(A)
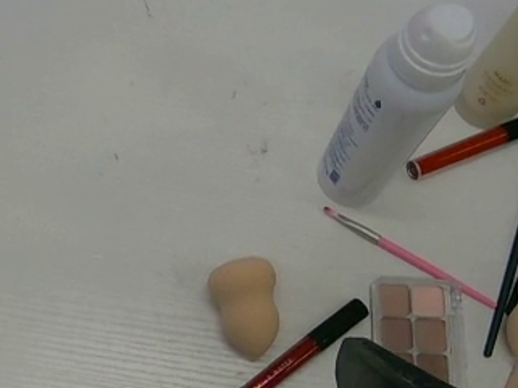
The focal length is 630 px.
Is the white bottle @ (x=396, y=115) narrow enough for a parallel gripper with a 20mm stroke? nope
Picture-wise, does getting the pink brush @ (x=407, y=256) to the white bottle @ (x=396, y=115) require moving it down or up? up
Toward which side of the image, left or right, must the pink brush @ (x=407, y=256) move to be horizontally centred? left
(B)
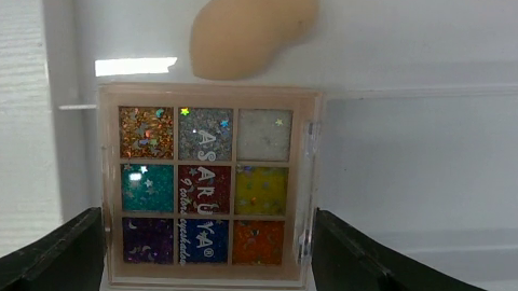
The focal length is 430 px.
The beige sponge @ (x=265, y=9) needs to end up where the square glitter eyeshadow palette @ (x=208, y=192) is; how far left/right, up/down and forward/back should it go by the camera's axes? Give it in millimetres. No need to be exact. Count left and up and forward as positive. (+21, -66, -15)
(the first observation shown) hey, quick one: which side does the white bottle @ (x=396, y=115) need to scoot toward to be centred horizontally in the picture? left
